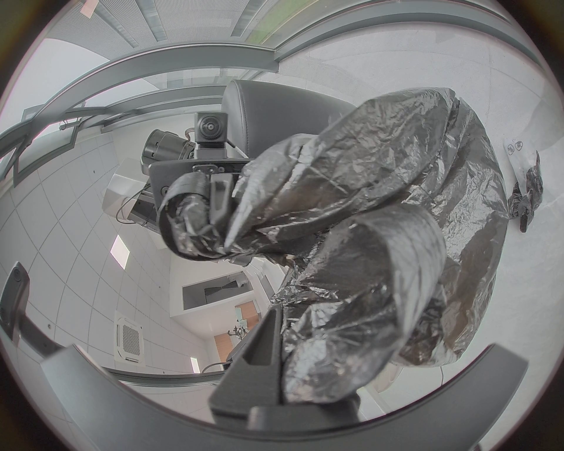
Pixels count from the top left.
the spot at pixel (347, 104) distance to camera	40.8 cm
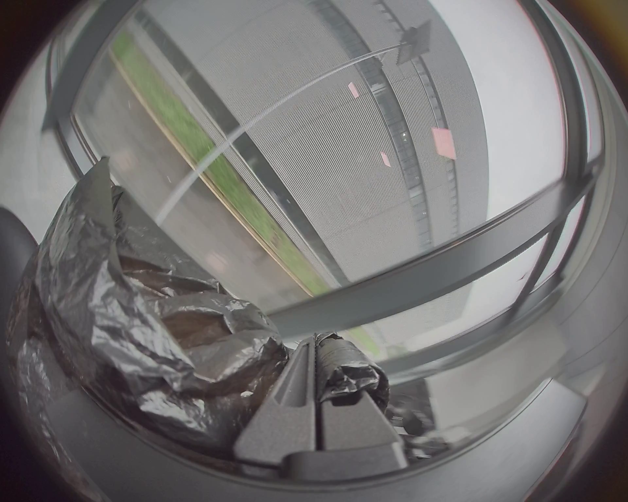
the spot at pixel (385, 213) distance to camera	51.0 cm
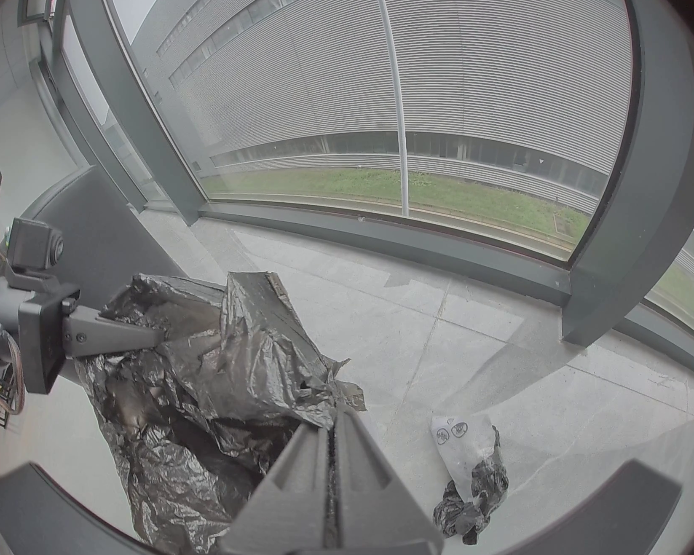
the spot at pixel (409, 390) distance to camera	33.8 cm
